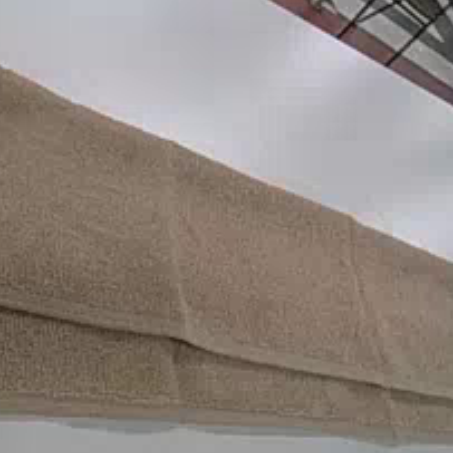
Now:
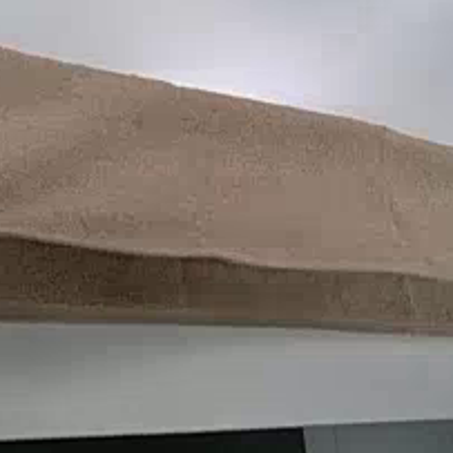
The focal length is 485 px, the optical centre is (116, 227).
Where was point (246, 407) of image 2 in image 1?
out of view
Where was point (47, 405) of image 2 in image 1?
out of view
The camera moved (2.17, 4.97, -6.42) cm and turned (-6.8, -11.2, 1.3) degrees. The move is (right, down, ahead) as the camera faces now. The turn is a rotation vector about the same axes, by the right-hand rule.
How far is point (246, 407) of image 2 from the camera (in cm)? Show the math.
In image 1: out of view, so can't triangulate
Depth ≈ 28.9 cm
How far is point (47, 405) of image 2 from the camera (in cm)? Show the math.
In image 1: out of view, so can't triangulate
Depth ≈ 24.4 cm
